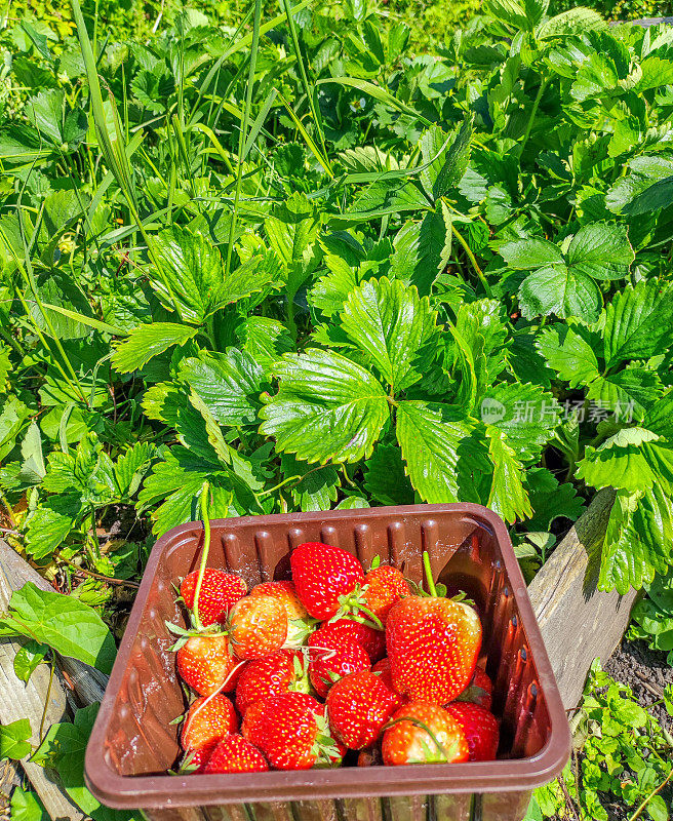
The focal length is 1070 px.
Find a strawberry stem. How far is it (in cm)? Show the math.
Location: (203, 552)
Endpoints: (197, 629), (207, 480)
Size in the image = √((207 - 197)² + (629 - 480)²) = 149 px
Actual size ≈ 5.5 cm
Depth = focal length × actual size / size in the image = 1070 × 5.5 / 149 = 39.5 cm
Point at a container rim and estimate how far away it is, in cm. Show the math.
Location: (330, 778)
Endpoints: (88, 745), (552, 679)
Size in the image = √((552 - 88)² + (745 - 679)²) = 469 px
Actual size ≈ 13.9 cm
Depth = focal length × actual size / size in the image = 1070 × 13.9 / 469 = 31.7 cm
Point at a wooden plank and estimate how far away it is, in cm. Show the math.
Location: (580, 601)
Endpoints: (567, 708), (600, 491)
Size in the image = √((600 - 567)² + (708 - 491)²) = 219 px
Actual size ≈ 9.7 cm
Depth = focal length × actual size / size in the image = 1070 × 9.7 / 219 = 47.4 cm
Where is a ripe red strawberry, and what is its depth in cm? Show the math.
Location: (432, 646)
Endpoints: (426, 553), (434, 703)
Size in the image = √((434 - 426)² + (703 - 553)²) = 150 px
Actual size ≈ 5.1 cm
Depth = focal length × actual size / size in the image = 1070 × 5.1 / 150 = 36.4 cm
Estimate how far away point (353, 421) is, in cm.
41.7
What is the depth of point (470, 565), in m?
0.41
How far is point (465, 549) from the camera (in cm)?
40.7
